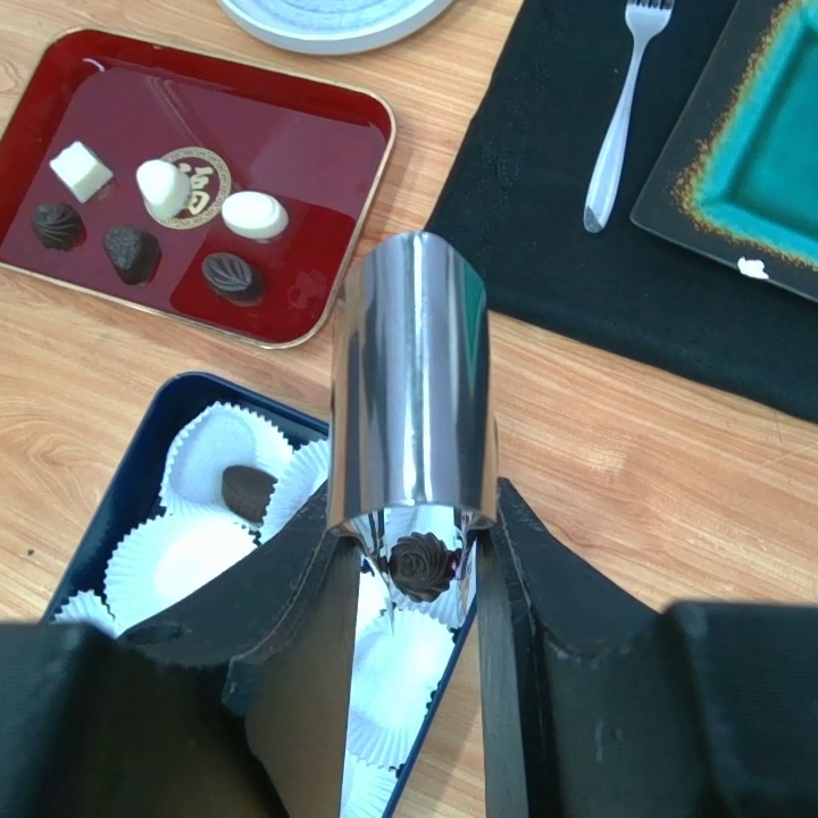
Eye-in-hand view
Question: What does the red tray measure across?
Answer: 16.4 centimetres

Question: Camera distance of the white cube at x=76, y=166?
Answer: 44.2 centimetres

Question: distance camera the red tray
Answer: 45.1 centimetres

